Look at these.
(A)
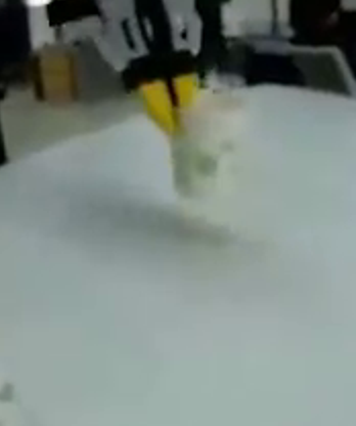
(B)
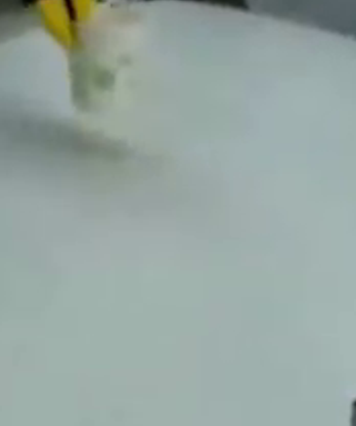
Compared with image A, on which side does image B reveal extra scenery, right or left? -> Right.
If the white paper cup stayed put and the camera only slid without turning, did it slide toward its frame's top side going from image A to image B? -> No.
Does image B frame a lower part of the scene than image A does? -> Yes.
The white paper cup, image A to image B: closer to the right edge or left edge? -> Left edge.
